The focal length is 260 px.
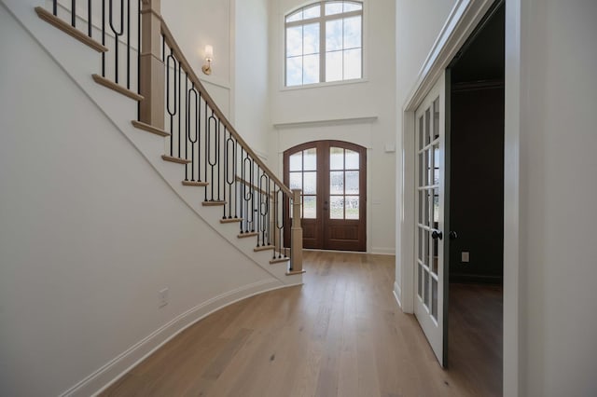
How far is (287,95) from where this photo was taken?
5.61 meters

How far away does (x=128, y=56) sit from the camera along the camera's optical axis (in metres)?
1.69

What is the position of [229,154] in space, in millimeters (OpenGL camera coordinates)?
(-1116, 721, -4227)

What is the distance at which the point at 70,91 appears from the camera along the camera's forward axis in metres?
1.29

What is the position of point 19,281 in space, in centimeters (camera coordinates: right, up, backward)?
(-120, -36, -111)

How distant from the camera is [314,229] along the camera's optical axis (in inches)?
210

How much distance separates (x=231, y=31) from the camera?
168 inches

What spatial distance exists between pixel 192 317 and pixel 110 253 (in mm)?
1016

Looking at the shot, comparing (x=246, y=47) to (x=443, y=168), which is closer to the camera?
(x=443, y=168)

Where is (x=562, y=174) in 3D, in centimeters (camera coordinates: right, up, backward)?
(78, 7, -76)

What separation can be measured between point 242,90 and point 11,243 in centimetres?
408

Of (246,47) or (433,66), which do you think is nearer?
(433,66)

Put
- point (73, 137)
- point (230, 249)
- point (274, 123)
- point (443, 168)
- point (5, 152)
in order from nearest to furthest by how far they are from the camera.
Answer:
point (5, 152) < point (73, 137) < point (443, 168) < point (230, 249) < point (274, 123)

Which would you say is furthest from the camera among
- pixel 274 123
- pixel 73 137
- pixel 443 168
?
pixel 274 123

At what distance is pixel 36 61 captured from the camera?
1.16 m

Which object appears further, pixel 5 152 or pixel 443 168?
pixel 443 168

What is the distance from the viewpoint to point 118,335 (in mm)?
1575

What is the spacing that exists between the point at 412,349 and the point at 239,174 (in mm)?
3430

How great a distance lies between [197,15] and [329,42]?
2.74 m

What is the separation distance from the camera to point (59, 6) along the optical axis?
2.25 m

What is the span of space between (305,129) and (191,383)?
4759 mm

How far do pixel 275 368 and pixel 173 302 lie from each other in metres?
0.94

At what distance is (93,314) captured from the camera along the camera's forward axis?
1429mm
